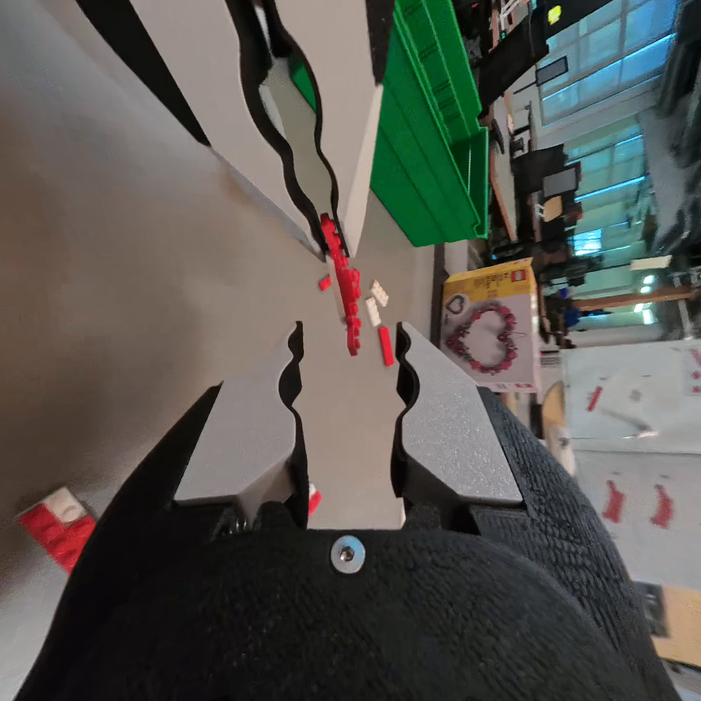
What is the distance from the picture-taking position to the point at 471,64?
200.3 cm

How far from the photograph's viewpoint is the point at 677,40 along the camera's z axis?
4.55m

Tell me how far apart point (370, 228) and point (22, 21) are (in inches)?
11.26

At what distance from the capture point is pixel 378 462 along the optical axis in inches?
13.15

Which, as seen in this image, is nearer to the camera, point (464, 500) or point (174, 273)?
point (464, 500)

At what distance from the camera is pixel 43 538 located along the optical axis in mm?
122

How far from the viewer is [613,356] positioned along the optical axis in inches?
13.36

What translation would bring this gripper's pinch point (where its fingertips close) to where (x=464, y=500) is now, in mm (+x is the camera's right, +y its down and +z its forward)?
(25, 45, -91)

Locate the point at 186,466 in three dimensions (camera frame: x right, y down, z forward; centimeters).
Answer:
(-3.9, 2.7, 6.9)

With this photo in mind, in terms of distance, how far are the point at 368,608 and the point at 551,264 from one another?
198.17 inches

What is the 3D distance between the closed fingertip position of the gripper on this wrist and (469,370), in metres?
0.36

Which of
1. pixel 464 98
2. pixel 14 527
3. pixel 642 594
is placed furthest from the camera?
pixel 464 98

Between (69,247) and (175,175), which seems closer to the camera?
(69,247)

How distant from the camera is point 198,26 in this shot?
84mm

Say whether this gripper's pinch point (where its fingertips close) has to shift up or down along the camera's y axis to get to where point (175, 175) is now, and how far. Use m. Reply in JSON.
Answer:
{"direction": "up", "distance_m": 0.095}

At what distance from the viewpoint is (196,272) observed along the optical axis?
0.19 meters

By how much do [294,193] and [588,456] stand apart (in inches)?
16.78

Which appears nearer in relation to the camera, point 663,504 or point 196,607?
point 196,607

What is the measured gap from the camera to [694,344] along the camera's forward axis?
0.32 meters

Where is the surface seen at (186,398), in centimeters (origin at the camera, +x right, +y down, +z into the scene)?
(-9.9, 2.9, 17.7)

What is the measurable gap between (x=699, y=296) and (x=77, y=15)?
728.4 centimetres

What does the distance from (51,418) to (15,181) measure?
0.344 feet

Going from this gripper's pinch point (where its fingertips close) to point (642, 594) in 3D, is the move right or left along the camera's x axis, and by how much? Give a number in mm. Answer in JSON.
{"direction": "right", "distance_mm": 345}

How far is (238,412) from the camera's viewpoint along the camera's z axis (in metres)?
0.08

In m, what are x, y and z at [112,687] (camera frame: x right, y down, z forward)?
(-0.030, 0.043, 0.038)

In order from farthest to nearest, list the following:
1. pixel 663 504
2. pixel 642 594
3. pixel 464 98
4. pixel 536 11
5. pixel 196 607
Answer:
pixel 536 11, pixel 464 98, pixel 642 594, pixel 663 504, pixel 196 607

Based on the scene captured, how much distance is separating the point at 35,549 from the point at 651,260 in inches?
201.05
